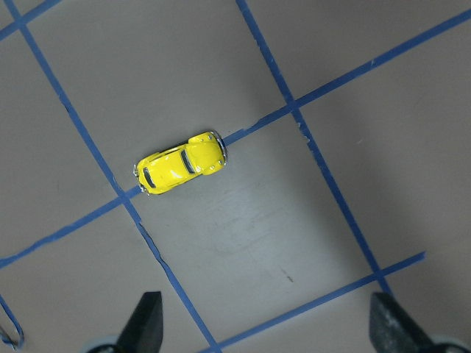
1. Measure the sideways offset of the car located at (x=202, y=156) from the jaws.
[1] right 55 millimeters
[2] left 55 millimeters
2
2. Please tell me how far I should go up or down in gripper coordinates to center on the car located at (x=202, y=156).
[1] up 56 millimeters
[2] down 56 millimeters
1
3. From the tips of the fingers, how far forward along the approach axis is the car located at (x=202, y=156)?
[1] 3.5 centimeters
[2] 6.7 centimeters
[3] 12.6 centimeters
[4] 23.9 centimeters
4
